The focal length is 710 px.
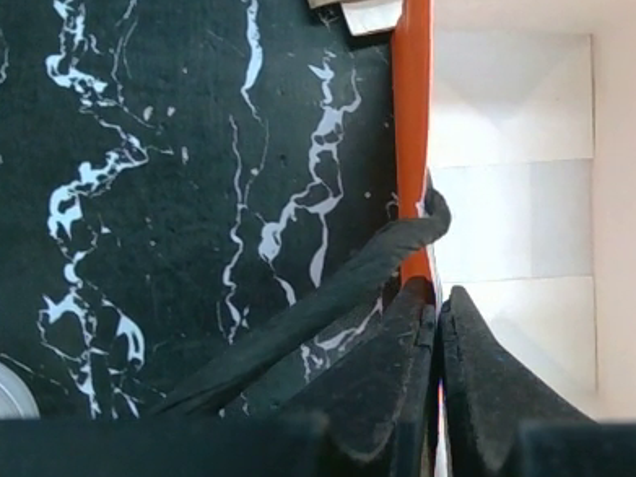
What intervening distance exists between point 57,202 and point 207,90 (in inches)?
3.80

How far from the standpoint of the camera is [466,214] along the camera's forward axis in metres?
0.37

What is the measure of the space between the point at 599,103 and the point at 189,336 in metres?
0.25

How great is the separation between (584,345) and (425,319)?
0.28 meters

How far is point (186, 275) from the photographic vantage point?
39.4cm

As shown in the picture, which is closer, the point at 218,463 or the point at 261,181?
the point at 218,463

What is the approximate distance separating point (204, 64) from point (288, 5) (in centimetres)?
5.5

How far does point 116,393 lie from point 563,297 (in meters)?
0.24

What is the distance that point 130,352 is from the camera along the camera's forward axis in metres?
0.40

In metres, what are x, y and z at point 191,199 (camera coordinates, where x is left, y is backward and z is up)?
(0.065, -0.391, 0.021)

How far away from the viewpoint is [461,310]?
0.405 feet

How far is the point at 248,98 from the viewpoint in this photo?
1.266 ft

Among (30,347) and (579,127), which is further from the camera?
(30,347)

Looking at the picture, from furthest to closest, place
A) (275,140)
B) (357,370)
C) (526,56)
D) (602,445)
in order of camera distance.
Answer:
(275,140)
(526,56)
(357,370)
(602,445)

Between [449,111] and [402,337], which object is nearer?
[402,337]

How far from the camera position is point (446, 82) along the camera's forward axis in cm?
36.1

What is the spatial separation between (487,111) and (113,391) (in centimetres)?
24.8

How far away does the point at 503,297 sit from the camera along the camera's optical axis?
1.228 ft

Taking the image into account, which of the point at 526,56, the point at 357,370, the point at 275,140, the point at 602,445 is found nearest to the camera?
the point at 602,445

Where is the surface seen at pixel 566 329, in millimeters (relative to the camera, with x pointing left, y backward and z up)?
(-137, -372, -50)

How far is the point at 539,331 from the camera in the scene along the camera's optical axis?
1.227ft

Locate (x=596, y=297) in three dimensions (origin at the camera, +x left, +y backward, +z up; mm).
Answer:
(-149, -360, -32)

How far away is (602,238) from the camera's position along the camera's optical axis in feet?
1.13
